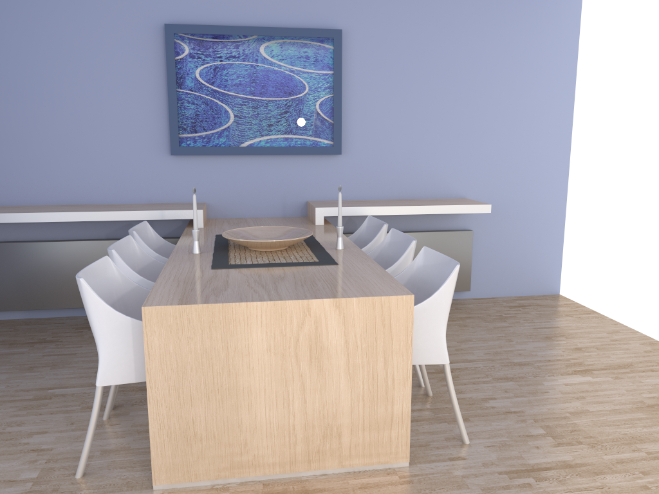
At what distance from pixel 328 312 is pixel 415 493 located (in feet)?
2.46

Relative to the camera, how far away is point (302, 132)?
4239 mm

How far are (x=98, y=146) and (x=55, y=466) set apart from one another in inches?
96.9

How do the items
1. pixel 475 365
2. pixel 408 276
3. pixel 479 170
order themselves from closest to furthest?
pixel 408 276, pixel 475 365, pixel 479 170

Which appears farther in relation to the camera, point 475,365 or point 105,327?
point 475,365

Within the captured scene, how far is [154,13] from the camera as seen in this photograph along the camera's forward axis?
157 inches

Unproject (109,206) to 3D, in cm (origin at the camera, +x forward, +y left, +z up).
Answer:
(401, 155, 28)

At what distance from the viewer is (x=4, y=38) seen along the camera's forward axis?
387 centimetres

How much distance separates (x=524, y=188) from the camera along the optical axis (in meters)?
4.68

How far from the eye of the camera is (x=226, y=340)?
6.87 ft

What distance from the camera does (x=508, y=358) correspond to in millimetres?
3458

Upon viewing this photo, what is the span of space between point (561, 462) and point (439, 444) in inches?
19.5

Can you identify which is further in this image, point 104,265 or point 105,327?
point 104,265

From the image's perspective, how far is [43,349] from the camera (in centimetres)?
360

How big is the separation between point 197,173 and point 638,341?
3.27 m

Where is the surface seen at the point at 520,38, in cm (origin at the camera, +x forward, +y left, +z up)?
(445, -149, 163)

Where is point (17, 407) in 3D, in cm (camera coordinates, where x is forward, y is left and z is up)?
(282, 154, -79)

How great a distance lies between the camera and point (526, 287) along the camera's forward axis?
4848 mm

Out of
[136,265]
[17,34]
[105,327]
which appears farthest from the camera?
[17,34]

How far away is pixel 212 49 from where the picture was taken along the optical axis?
403 centimetres

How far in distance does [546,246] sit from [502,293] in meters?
0.54

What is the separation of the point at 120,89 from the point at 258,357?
2.74 m

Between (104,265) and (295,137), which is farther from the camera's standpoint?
(295,137)
